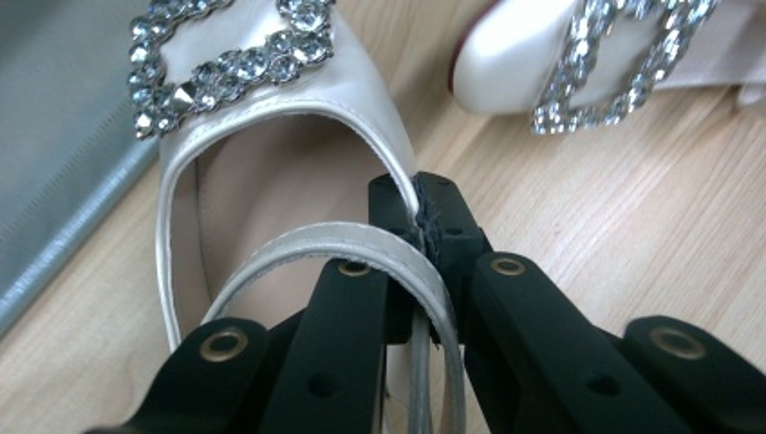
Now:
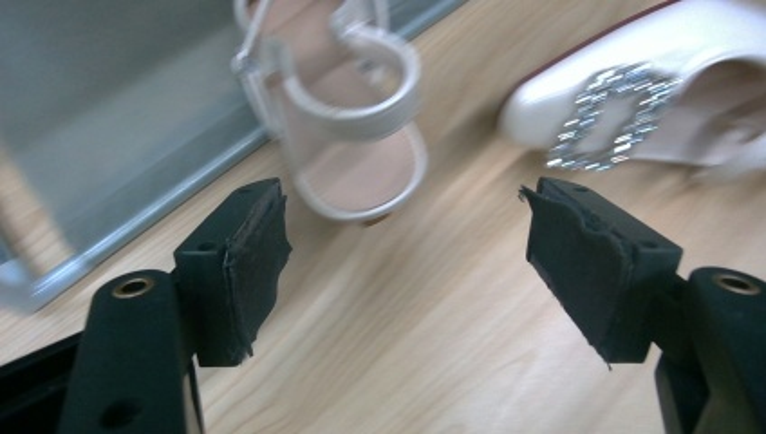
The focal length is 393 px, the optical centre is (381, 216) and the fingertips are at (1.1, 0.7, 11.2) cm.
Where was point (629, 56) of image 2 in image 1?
out of view
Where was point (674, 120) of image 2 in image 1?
[712, 24]
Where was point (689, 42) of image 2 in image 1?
out of view
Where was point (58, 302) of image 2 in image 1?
out of view
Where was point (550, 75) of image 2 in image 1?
[513, 5]
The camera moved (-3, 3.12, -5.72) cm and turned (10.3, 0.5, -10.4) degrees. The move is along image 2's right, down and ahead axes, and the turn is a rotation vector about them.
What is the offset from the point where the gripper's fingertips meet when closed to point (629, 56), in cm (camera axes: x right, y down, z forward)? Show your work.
Same point in image 1: out of view, so can't triangulate
Depth ~ 16.8 cm
Right of the camera ~ 10.8 cm
Down from the camera ~ -6.9 cm
From the fingertips = (right, down, depth) - fingertips = (10.8, -6.9, 16.8) - (1.1, 0.7, 11.2) = (9.7, -7.6, 5.6) cm
Is that point where the fingertips would close? no
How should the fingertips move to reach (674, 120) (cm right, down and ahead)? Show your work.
Same point in image 1: (712, 24)
Lens distortion: small
With the camera's turn undone = (712, 24) rotated by (-10.3, -0.5, 10.4) degrees = (710, 163)
Parallax in y = 163 - 120 = 43 px
Pixels from centre = 163 - 216 = -53 px
Depth = (focal length * move down - pixels from centre * move ahead) / parallax = (393 * 3.12 - (-53) * (-5.72)) / 43 = (1226.16 - 303.16) / 43 = 923 / 43 = 21.5 cm
Right of the camera ~ 16.3 cm
Down from the camera ~ -5.3 cm
From the fingertips = (right, down, depth) - fingertips = (16.3, -5.3, 21.5) - (1.1, 0.7, 11.2) = (15.2, -6.0, 10.3) cm
Is that point where the fingertips would close? no
